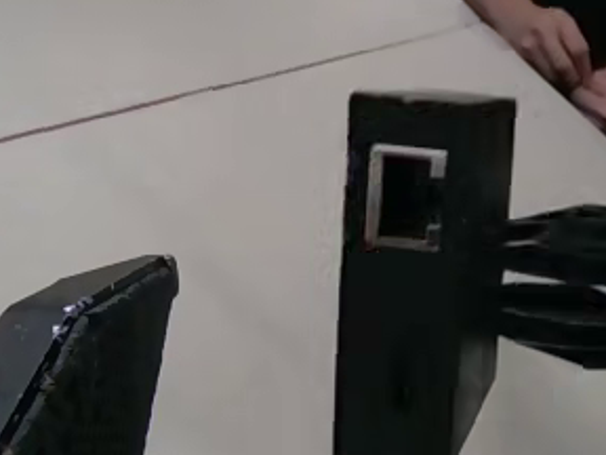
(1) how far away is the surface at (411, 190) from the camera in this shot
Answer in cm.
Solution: ~12.9cm
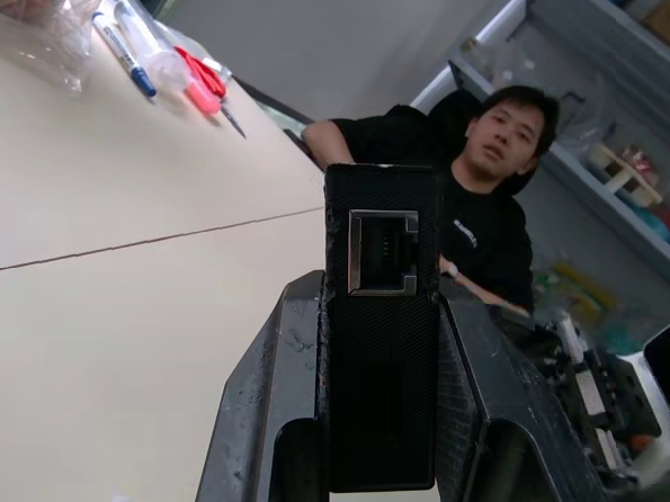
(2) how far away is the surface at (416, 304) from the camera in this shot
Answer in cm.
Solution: ~8.0cm
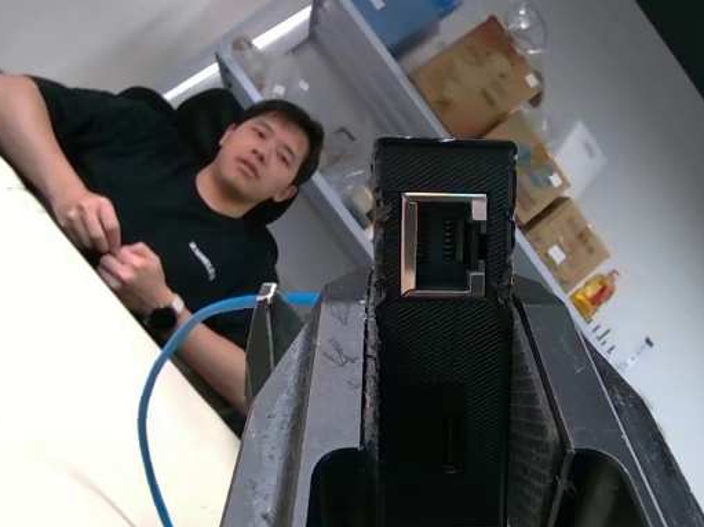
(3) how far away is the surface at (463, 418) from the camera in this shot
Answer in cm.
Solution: ~8.2cm
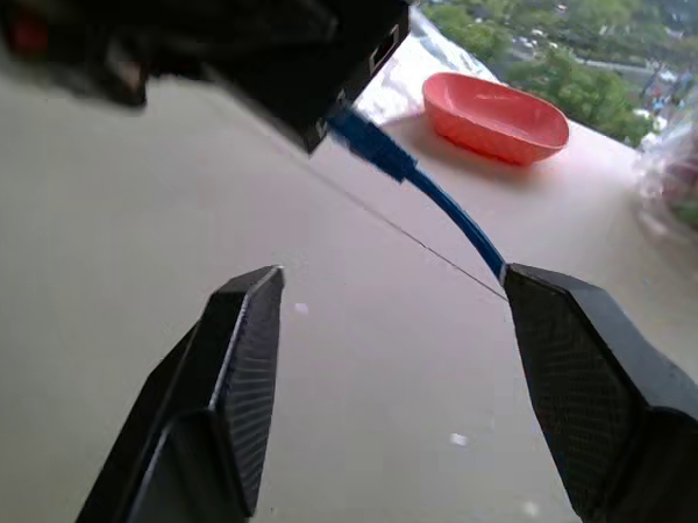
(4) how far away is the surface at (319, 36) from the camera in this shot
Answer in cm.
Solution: ~11.8cm
